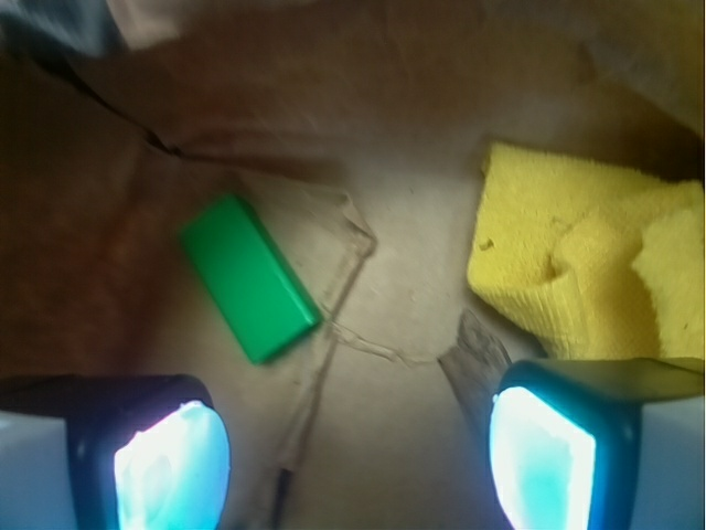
The point at (666, 306) is at a depth of 82 mm.
Of the point at (470, 146) and the point at (590, 101), the camera is closer to the point at (590, 101).
Ranking the point at (618, 95) and the point at (429, 160) by depth, the farther comes out as the point at (429, 160).
The segment joining the point at (148, 183) and the point at (618, 95) has a length of 168 mm.
The vector from the point at (470, 146) to the point at (590, 101) has a length of 40 mm.
The z-distance from the camera to the point at (259, 449) is 136 mm.
The point at (148, 183) appears at a camera distance of 148 mm.
